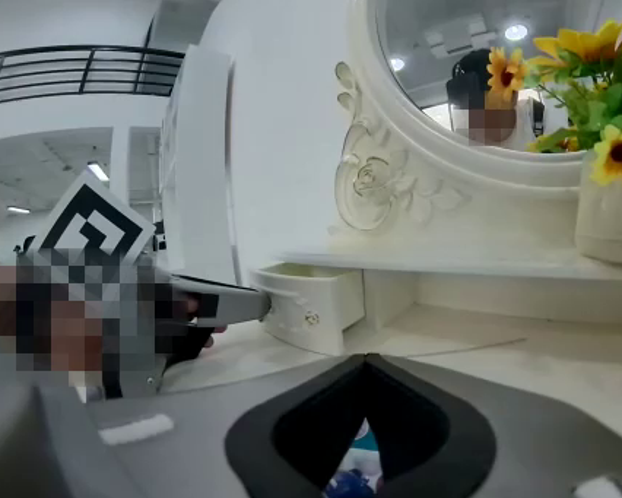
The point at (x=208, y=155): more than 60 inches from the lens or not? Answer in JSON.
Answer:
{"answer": false}
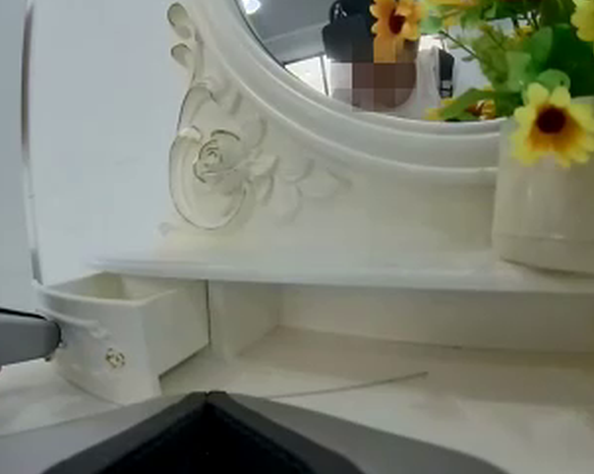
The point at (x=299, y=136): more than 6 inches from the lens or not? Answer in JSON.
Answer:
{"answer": true}
